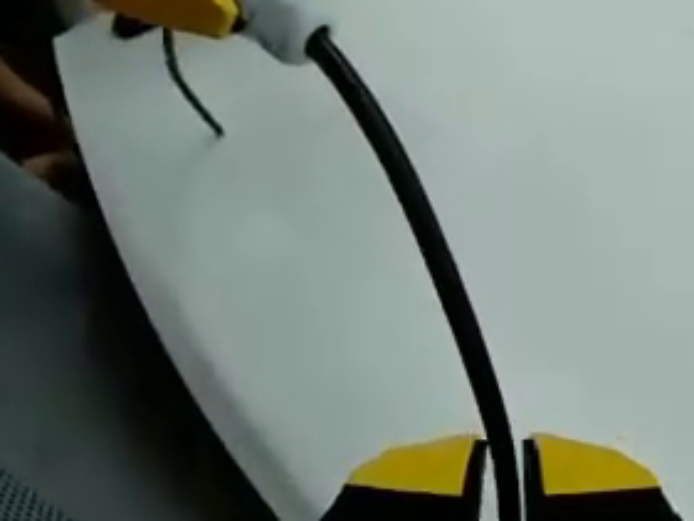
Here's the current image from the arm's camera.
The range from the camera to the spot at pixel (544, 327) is 277 mm.
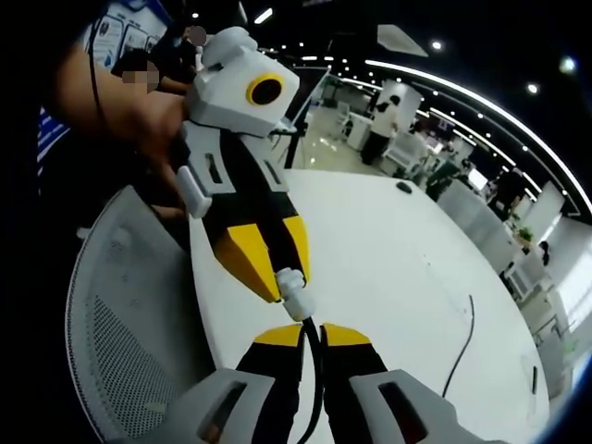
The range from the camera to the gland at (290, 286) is 108 mm.
